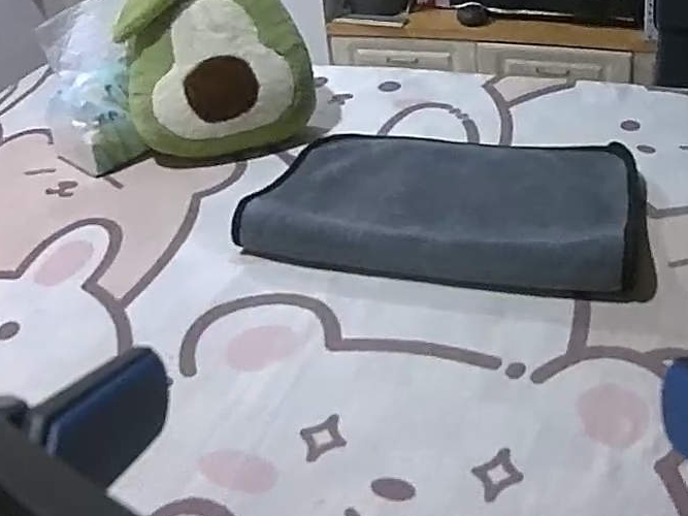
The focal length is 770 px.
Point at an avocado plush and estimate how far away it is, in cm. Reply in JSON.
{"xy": [220, 75], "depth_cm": 68.7}
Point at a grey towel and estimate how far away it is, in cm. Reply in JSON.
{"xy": [518, 220], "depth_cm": 57.4}
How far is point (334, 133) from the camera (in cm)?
73.0
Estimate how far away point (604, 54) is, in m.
2.267
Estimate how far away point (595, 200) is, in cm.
59.1
